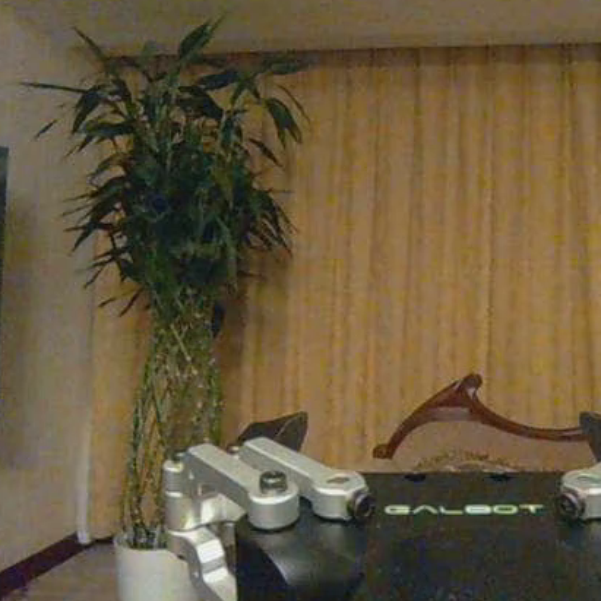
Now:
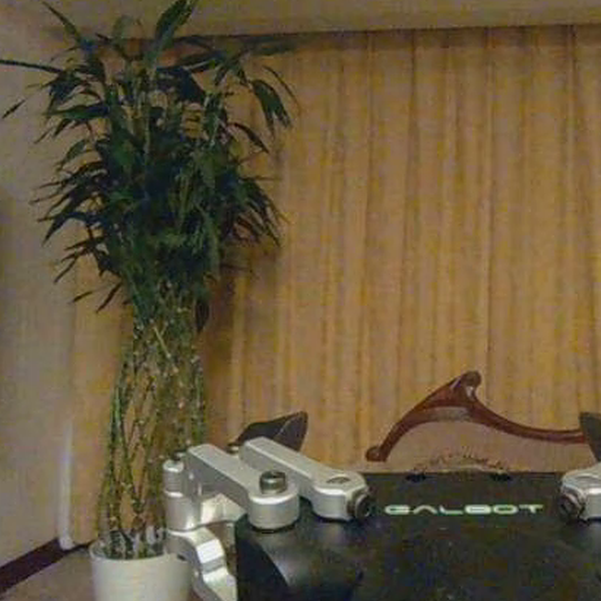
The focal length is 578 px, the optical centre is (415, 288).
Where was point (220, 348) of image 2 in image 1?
[232, 352]
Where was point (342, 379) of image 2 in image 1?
[349, 381]
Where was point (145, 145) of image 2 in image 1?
[167, 160]
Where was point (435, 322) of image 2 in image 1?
[437, 327]
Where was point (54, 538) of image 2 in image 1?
[74, 533]
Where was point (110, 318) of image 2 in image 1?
[131, 322]
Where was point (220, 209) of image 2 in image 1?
[236, 220]
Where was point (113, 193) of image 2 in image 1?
[136, 206]
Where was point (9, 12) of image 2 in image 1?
[36, 33]
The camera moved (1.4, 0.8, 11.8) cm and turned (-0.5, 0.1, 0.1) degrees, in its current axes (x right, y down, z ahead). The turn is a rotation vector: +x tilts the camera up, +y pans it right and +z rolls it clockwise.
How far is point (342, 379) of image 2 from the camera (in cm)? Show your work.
Match in image 1: (349, 381)
Lens distortion: small
Corrected for the turn = (349, 381) rotated by (0.5, -0.1, -0.1) degrees = (348, 376)
Shift in x = 348 - 342 = 6 px, too small to triangulate
Estimated depth ≈ 249.0 cm
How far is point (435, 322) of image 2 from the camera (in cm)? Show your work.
Match in image 1: (437, 327)
Lens distortion: small
Corrected for the turn = (437, 327) rotated by (0.5, -0.1, -0.1) degrees = (436, 322)
Shift in x = 436 - 435 = 1 px, too small to triangulate
Estimated depth ≈ 245.5 cm
